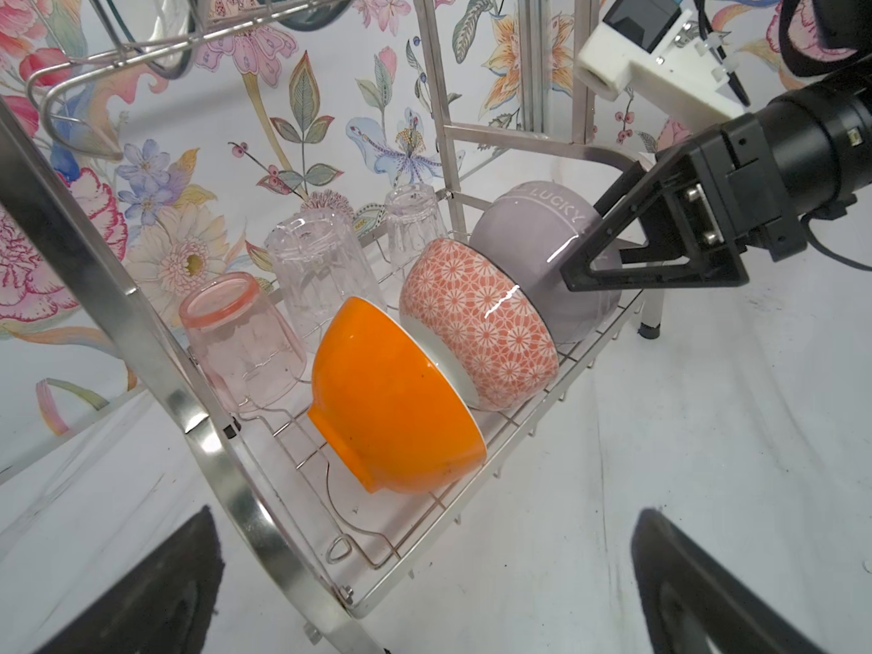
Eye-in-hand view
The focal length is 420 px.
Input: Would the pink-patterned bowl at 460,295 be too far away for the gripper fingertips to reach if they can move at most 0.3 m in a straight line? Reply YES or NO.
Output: NO
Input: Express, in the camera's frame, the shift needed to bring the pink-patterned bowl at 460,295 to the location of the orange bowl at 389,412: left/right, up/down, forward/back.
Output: left by 0.038 m, down by 0.055 m, back by 0.026 m
